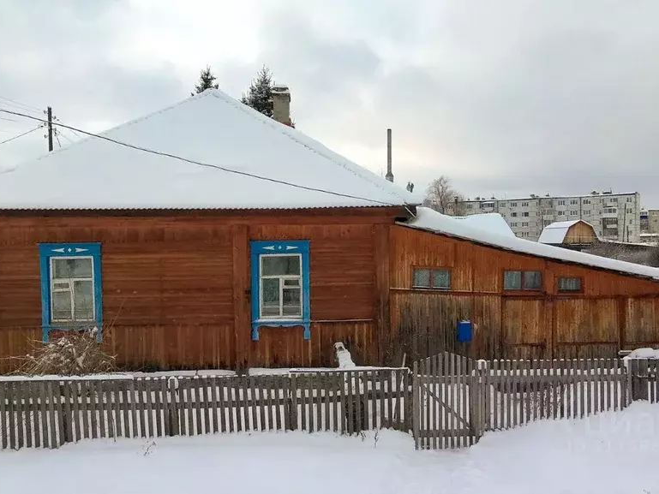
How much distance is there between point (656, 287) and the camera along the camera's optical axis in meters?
10.4

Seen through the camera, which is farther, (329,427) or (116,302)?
(116,302)

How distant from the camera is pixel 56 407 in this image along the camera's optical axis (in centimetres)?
734

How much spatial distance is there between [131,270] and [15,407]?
3553 mm

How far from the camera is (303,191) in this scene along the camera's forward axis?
10.1m

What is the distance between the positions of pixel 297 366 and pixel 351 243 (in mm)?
3035

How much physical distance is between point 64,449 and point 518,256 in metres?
9.49

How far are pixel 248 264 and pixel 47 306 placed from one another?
446cm

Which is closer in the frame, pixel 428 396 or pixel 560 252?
pixel 428 396

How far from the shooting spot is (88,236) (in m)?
10.2

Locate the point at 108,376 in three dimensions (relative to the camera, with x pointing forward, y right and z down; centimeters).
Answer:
(793, -377, 221)

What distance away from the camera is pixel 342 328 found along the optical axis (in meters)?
10.4

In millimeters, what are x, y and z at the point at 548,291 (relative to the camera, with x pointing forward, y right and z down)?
(10428, 5058, 1032)

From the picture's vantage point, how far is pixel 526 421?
7489 mm

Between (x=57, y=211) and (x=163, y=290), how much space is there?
8.70ft

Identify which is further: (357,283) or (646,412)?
(357,283)

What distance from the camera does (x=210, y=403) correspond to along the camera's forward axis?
7.36m

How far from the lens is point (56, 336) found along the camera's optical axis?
10.2 meters

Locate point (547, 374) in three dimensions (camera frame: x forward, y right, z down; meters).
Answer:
(7.46, 3.60, 2.11)

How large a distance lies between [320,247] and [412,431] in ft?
14.8

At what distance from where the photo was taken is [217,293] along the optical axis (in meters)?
10.3
